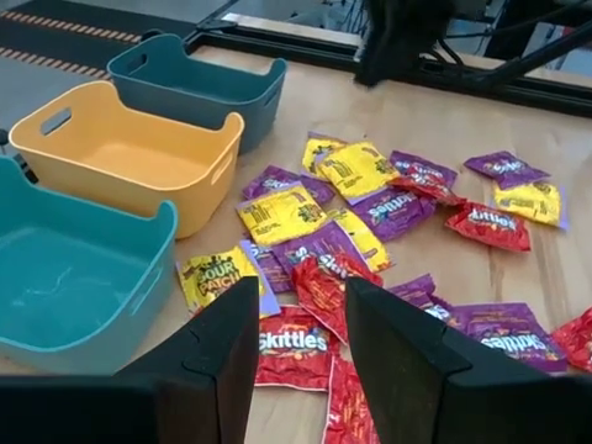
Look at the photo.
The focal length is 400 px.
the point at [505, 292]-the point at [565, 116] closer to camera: The point at [505, 292].
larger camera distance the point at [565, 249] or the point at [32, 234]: The point at [565, 249].
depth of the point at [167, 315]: 13.0 inches.
